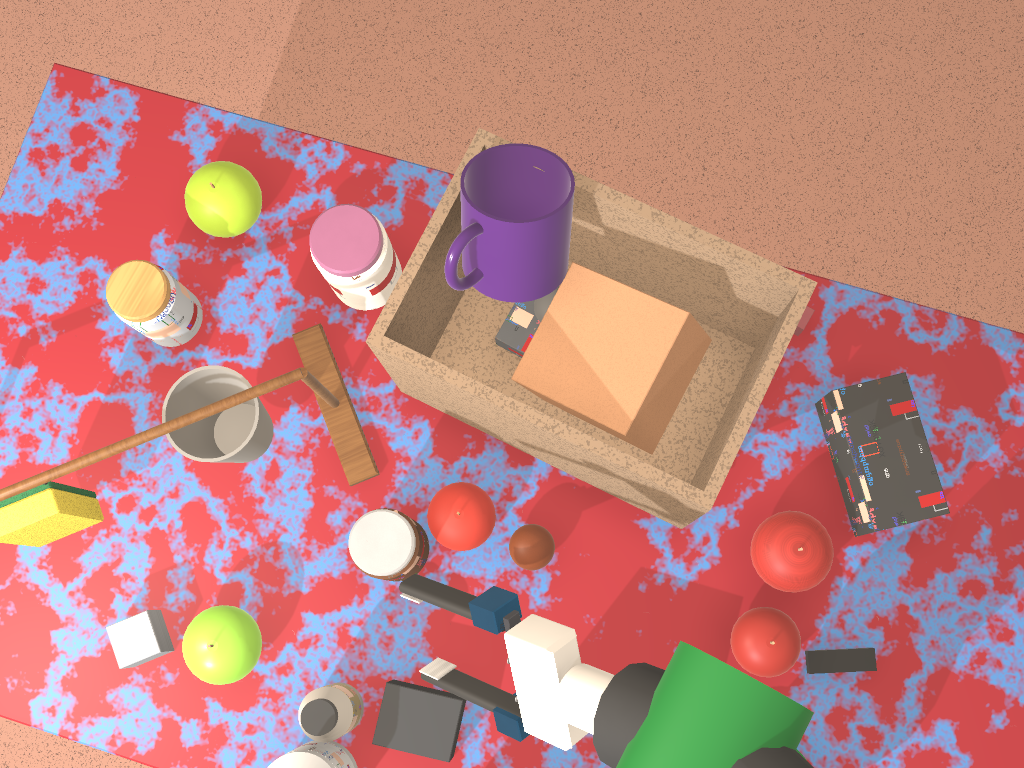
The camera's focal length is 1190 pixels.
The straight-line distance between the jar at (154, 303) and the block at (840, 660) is 70.1 centimeters.
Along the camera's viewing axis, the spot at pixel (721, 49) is 193.3 centimeters out.
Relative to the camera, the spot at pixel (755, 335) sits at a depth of 111.6 centimeters.
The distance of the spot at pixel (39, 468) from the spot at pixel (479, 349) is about 44.4 centimeters.
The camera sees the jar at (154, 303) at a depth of 107.4 centimeters.
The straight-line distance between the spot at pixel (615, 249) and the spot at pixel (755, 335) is 16.0 centimeters.
